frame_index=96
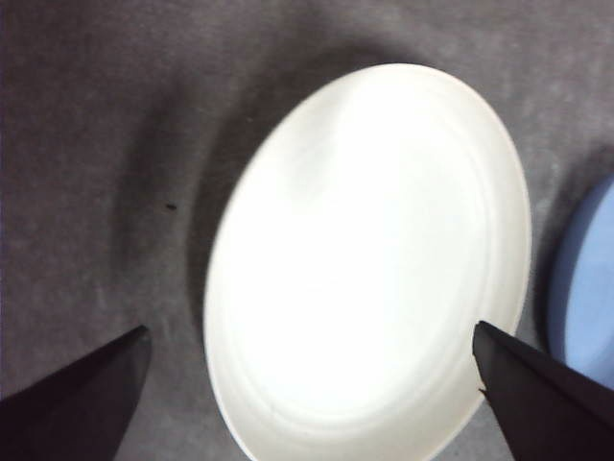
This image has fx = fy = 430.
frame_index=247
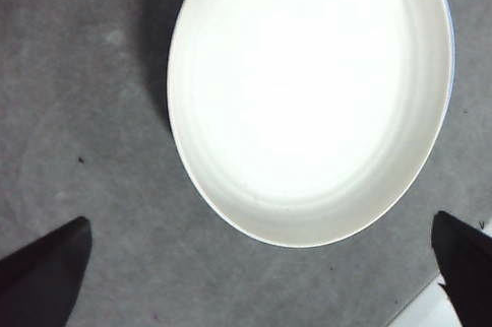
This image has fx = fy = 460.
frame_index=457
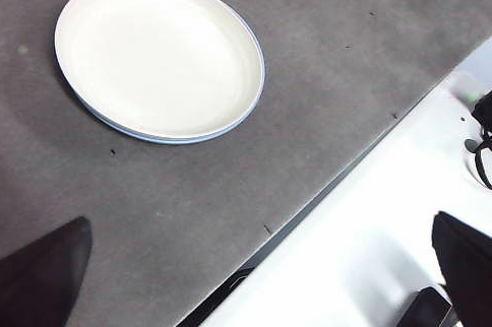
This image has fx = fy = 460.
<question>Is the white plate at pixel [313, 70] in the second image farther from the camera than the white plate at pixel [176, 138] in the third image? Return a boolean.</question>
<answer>False</answer>
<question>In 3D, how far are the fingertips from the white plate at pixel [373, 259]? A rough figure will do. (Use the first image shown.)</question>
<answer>112 mm</answer>
